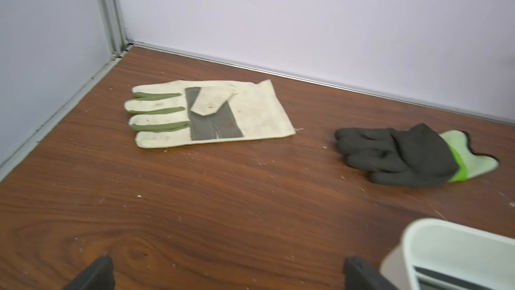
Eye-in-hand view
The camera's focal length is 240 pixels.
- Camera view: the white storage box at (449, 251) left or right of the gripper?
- right
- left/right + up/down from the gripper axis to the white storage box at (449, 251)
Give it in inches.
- right: 8.9 inches, down: 4.8 inches
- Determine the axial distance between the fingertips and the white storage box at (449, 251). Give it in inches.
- 3.8 inches
